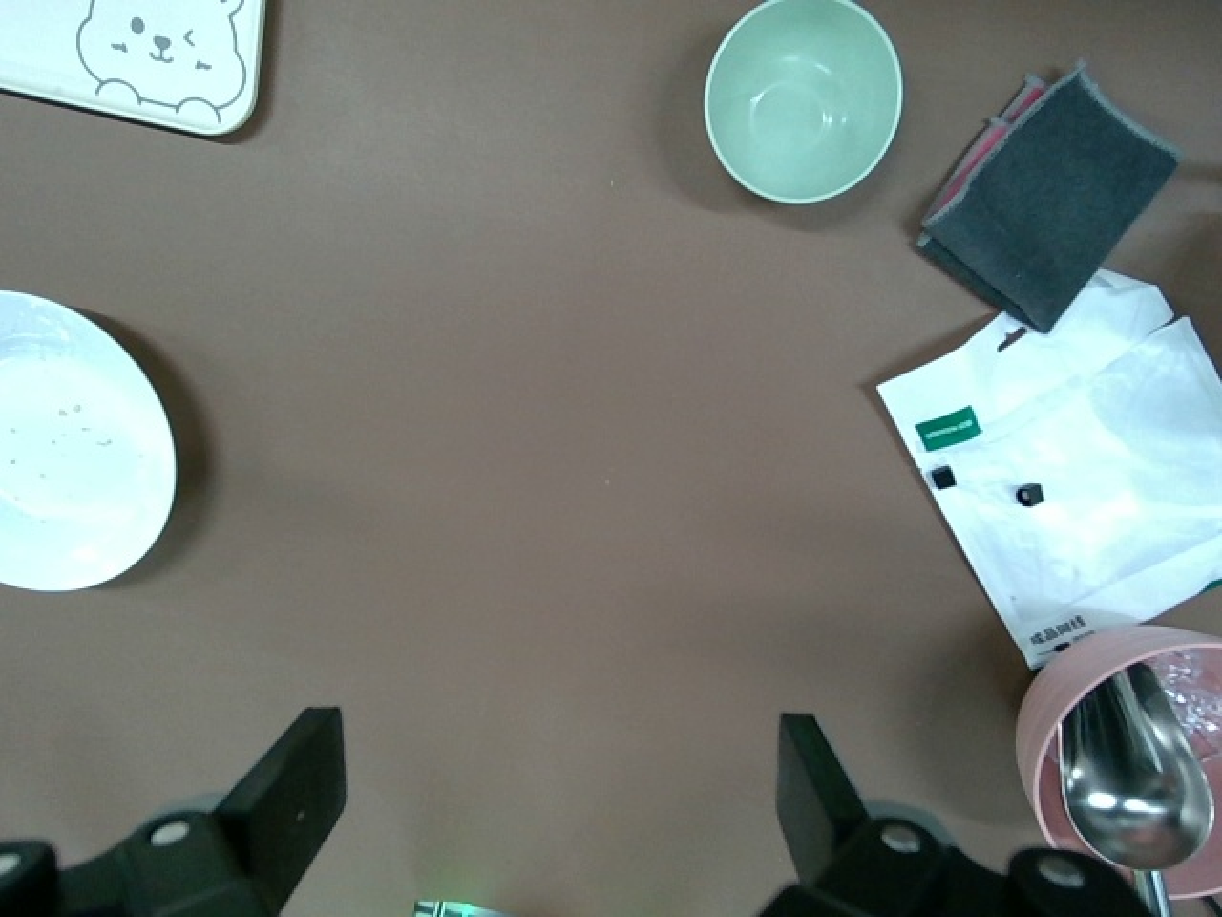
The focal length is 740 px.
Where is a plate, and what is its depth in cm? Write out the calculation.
Pixel: (86, 444)
Edge pixels: (87, 321), (87, 587)
Apparent size = 587 - 321 = 266 px
True size: about 20.1 cm
Distance from the camera = focal length * true size / apparent size = 740 * 20.1 / 266 = 55.9 cm
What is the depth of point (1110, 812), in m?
0.524
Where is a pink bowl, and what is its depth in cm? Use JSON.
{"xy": [1104, 654], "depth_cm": 51.3}
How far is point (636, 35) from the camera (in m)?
0.494
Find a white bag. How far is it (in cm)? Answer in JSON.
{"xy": [1075, 434], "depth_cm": 54.0}
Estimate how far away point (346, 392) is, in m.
0.554
